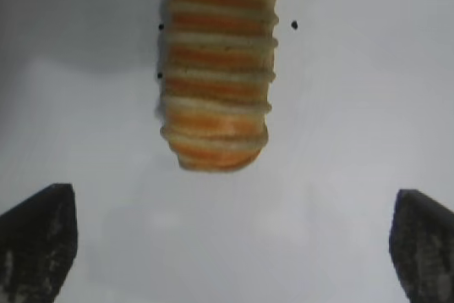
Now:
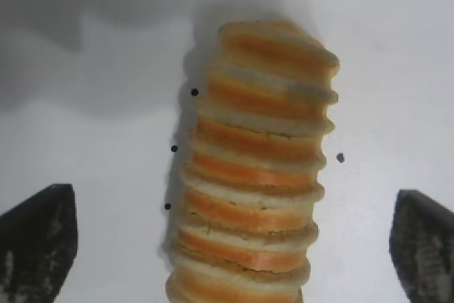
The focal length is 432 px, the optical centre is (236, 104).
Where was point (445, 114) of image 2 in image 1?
[386, 27]
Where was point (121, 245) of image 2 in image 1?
[131, 140]
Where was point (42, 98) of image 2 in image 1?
[65, 25]
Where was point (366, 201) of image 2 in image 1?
[323, 100]
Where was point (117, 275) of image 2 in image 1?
[129, 163]
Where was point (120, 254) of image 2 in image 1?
[130, 147]
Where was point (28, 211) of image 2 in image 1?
on the gripper
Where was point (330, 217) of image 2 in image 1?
[294, 114]
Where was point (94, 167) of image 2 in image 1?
[107, 78]
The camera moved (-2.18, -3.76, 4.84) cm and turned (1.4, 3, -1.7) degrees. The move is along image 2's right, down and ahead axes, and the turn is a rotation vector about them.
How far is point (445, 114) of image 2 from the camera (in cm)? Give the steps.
Same point in image 1: (386, 27)
Lens distortion: small
With the camera's turn undone = (386, 27) rotated by (-1.4, -3, 1.7) degrees = (363, 43)
Shift in x = 363 - 445 = -82 px
Pixels from centre = 363 - 236 = 127 px
Depth = (focal length * move right - pixels from centre * move ahead) / shift = (432 * (-2.18) - 127 * 4.84) / (-82) = (-941.76 - 614.68) / (-82) = -1556.44 / (-82) = 19.0 cm
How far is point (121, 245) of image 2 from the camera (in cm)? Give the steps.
Same point in image 1: (131, 140)
Lens distortion: small
With the camera's turn undone = (131, 140) rotated by (-1.4, -3, 1.7) degrees = (105, 148)
Shift in y = 148 - 245 = -97 px
Pixels from centre = 148 - 104 = 44 px
Depth = (focal length * move down - pixels from centre * move ahead) / shift = (432 * (-3.76) - 44 * 4.84) / (-97) = (-1624.32 - 212.96) / (-97) = -1837.28 / (-97) = 18.9 cm
